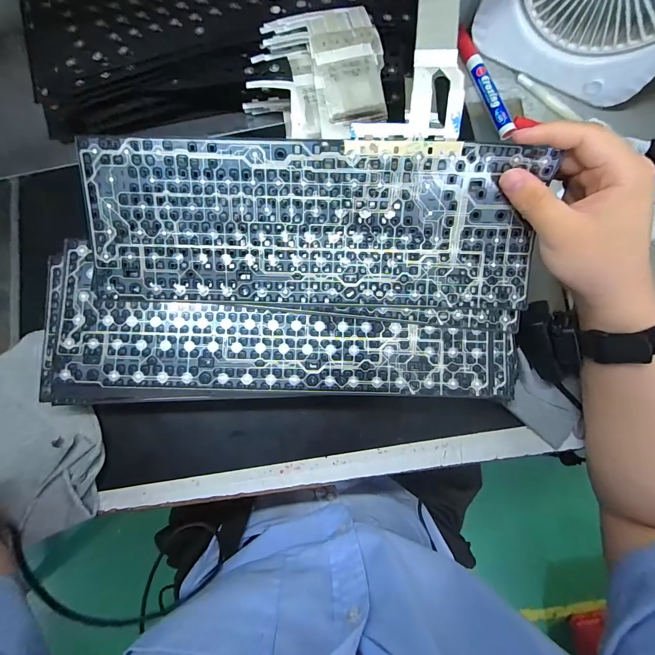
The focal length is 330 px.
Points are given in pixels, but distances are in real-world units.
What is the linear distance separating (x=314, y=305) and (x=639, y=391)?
257mm

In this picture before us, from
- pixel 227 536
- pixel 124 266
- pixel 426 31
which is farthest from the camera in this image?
pixel 227 536

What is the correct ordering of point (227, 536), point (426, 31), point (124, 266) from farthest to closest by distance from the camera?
point (227, 536) → point (124, 266) → point (426, 31)

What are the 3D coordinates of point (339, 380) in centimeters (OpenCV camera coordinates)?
(1.0, 4.2, 26.5)

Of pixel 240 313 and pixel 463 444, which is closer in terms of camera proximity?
pixel 240 313

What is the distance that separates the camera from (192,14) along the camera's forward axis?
12.01 inches

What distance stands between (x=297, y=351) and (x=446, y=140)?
18.7cm

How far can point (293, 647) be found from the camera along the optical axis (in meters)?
0.215

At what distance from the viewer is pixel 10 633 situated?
196mm

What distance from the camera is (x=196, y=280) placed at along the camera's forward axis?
0.266m

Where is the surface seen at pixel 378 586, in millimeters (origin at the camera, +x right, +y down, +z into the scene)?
(39, 201, 255)

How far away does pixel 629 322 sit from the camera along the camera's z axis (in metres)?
0.231

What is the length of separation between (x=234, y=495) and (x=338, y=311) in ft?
0.624

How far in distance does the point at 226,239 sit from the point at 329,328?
0.107 metres

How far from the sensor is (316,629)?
0.229m

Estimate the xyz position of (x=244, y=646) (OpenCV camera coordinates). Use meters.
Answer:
(-0.052, 0.202, 0.208)

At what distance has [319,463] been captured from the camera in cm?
30.4

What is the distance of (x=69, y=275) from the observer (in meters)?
0.270

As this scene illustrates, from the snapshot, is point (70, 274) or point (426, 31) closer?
point (426, 31)

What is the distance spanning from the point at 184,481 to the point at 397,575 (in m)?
0.195

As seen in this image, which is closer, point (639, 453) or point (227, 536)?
point (639, 453)

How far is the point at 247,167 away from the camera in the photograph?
0.244m

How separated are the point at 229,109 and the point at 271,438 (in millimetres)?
334
